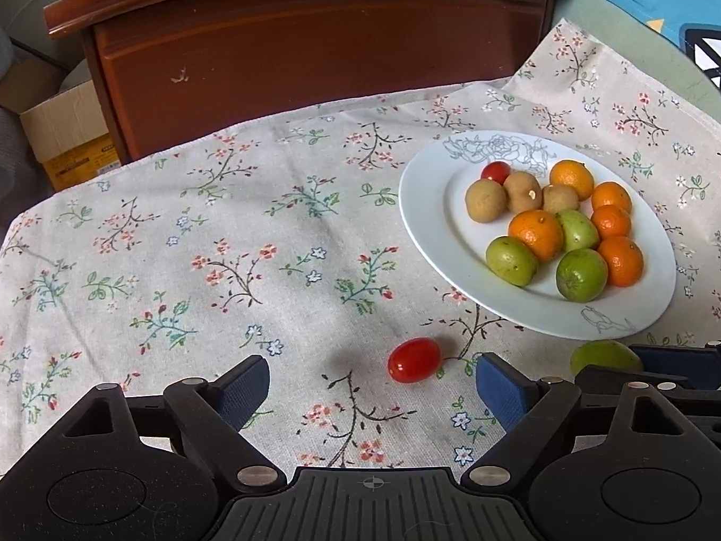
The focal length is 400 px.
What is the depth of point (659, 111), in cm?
26.9
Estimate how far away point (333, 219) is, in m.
0.253
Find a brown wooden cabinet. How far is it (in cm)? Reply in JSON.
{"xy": [320, 31], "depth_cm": 28.2}
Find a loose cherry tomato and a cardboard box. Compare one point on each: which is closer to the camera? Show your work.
Loose cherry tomato: at (413, 360), depth ≈ 17.3 cm
Cardboard box: at (63, 131), depth ≈ 32.8 cm
Comparison: 17.3 < 32.8
Closer: loose cherry tomato
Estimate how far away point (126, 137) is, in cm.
27.8
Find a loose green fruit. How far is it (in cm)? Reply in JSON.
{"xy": [604, 355], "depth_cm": 15.0}
